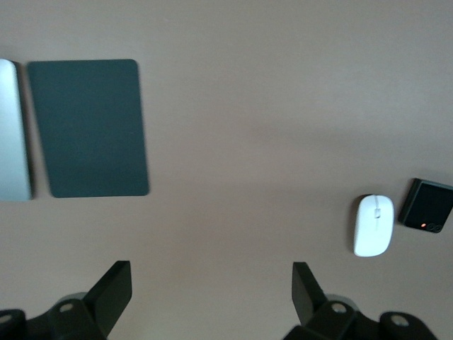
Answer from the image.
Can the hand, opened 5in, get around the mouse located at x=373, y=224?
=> yes
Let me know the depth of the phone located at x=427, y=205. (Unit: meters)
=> 0.454m
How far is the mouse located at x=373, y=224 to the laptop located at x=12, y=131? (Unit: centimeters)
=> 58.2cm
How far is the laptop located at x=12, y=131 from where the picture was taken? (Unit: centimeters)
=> 40.6cm
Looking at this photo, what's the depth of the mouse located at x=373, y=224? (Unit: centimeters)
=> 44.9cm
